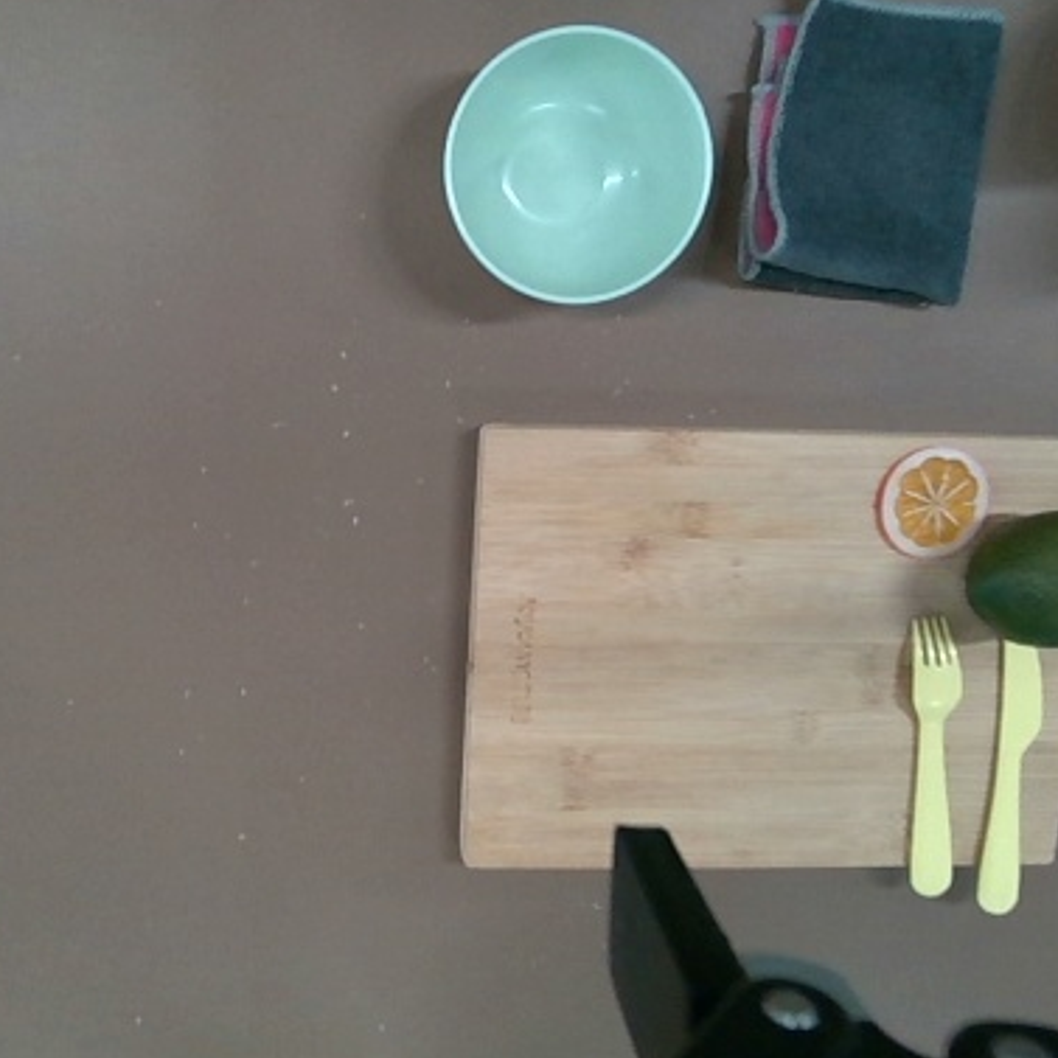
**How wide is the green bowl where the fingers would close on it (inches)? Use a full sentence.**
The width across the green bowl works out to 4.7 inches.

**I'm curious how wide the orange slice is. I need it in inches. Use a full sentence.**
The breadth of the orange slice is about 2.3 inches.

